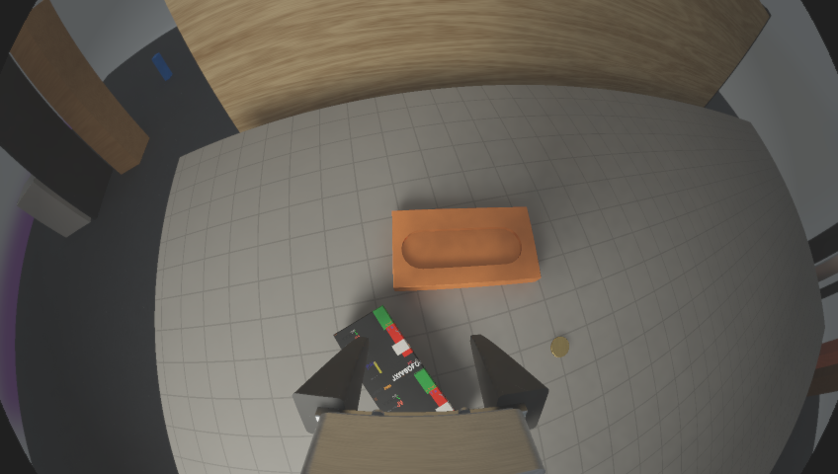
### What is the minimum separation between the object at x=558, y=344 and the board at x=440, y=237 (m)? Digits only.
0.053

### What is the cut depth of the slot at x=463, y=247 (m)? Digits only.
0.004

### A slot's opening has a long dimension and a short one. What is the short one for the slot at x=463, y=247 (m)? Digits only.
0.033

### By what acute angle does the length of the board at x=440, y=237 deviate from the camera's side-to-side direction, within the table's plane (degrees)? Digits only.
3

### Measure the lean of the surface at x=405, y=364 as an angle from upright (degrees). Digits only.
90

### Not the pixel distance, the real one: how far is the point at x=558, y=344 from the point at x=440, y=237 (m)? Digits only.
0.137

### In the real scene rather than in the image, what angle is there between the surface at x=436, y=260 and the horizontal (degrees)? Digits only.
0

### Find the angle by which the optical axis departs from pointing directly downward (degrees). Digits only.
23

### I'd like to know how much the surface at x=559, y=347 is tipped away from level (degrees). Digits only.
0

